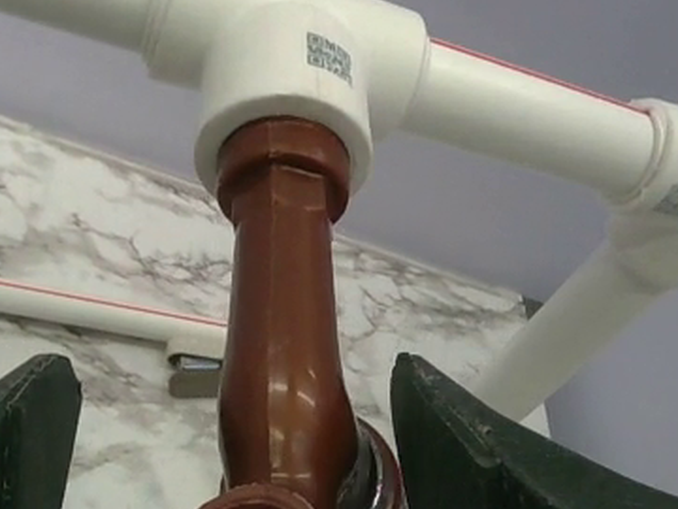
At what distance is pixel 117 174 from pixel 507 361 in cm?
48.0

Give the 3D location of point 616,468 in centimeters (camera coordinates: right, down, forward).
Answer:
(23.4, 18.2, 64.6)

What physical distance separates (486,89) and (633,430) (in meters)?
0.537

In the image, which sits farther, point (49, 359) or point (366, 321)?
point (366, 321)

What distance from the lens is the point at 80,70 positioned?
632 millimetres

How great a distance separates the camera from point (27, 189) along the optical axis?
24.05 inches

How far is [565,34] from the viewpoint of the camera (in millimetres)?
607

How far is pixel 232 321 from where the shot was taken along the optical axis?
12.7 cm

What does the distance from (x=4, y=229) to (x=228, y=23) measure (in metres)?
0.484

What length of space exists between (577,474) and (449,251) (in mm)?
690

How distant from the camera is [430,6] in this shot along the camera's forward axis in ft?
1.934

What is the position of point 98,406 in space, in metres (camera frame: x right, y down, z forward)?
(-0.170, 0.107, 0.506)

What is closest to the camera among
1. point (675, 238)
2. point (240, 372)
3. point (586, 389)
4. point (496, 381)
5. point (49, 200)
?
point (240, 372)

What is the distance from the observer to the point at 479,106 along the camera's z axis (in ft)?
0.609

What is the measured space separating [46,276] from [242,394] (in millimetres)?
494

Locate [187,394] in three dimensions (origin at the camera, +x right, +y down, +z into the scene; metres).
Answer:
(-0.113, 0.105, 0.541)

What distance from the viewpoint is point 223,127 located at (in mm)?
145

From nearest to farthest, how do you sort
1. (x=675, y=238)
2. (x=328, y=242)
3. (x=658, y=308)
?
1. (x=328, y=242)
2. (x=675, y=238)
3. (x=658, y=308)

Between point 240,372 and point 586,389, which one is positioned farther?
point 586,389

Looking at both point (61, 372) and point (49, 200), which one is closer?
point (61, 372)

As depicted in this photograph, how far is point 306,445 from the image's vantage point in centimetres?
11.0

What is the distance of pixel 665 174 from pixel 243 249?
0.415 ft

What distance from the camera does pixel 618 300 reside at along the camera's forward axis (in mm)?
250
